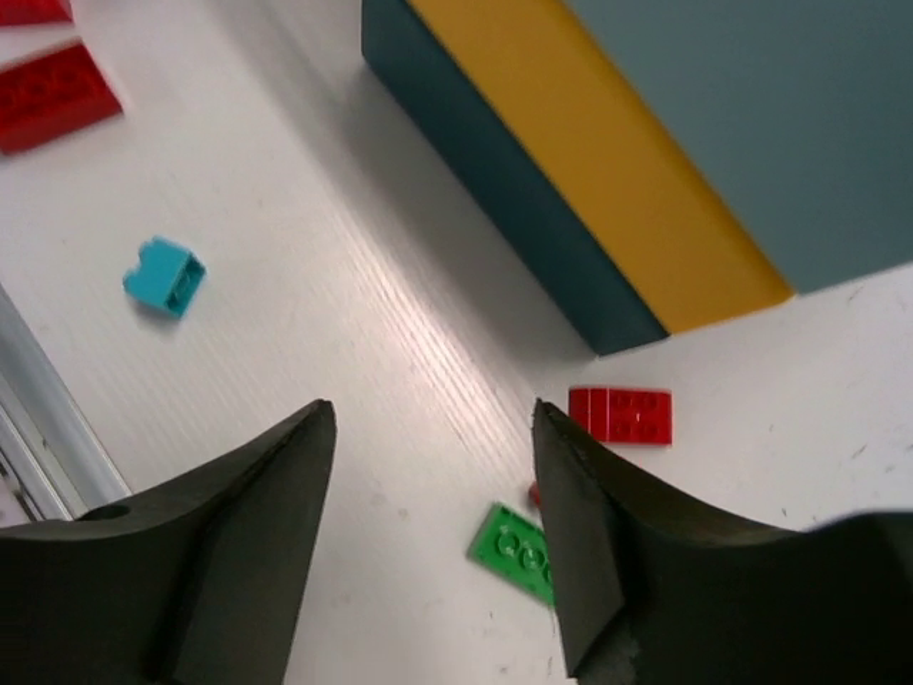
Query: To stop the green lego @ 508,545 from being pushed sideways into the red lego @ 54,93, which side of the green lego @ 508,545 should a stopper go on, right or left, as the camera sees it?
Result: left
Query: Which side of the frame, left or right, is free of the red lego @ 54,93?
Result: right
